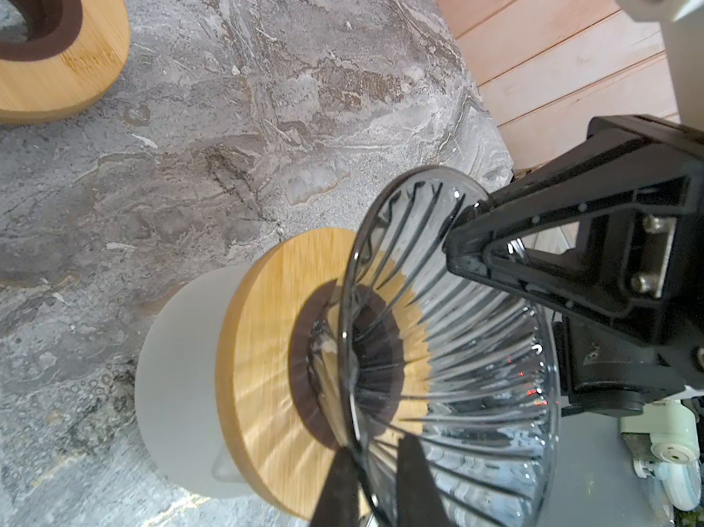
The remaining forward travel before the fingers are even with the round bamboo collar at <260, 355> is 41 mm.
Seen from the wrist camera, the round bamboo collar at <260, 355> is offset from the fingertips by 35 mm to the left.
